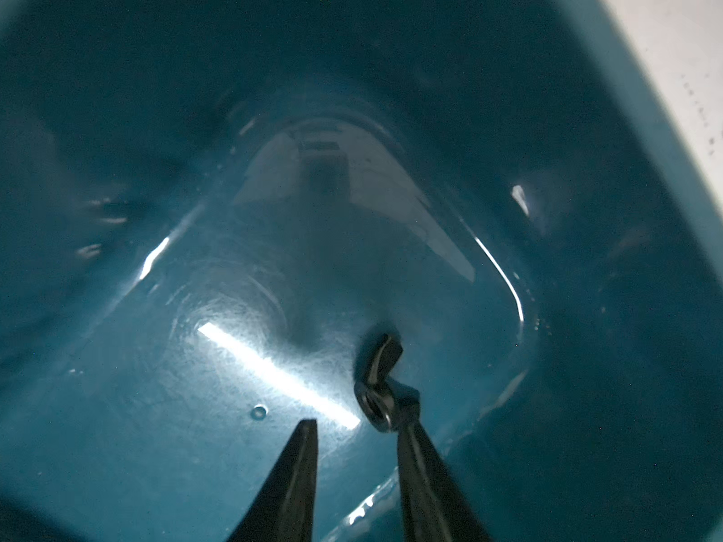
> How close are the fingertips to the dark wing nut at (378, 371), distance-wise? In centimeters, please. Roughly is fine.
The Euclidean distance from the gripper fingertips to the dark wing nut at (378, 371) is 3 cm.
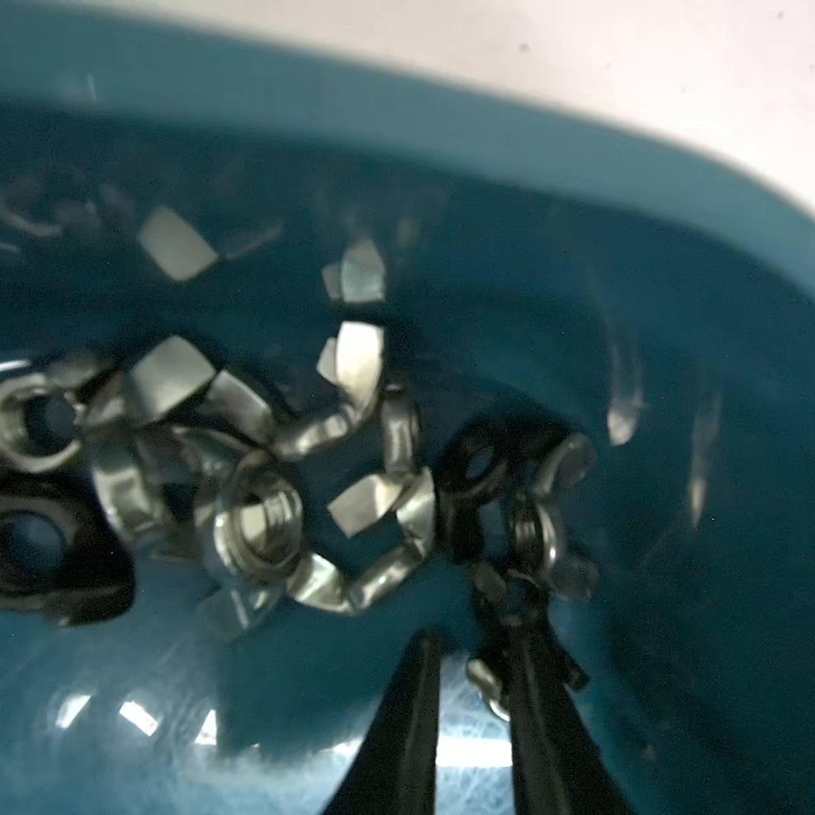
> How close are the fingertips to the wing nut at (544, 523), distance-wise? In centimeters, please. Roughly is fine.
The Euclidean distance from the gripper fingertips to the wing nut at (544, 523) is 3 cm.
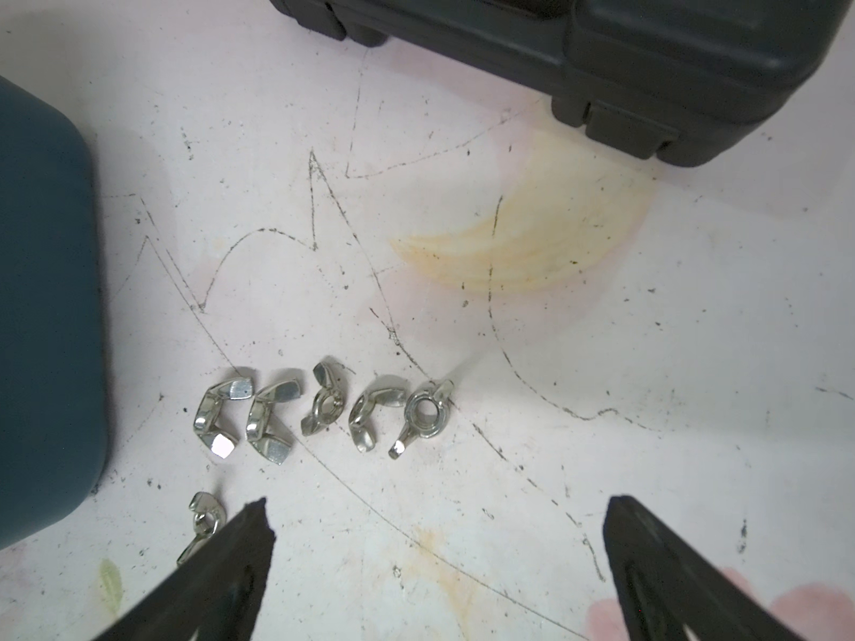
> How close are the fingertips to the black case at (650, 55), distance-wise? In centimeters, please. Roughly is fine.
The Euclidean distance from the gripper fingertips to the black case at (650, 55) is 14 cm.
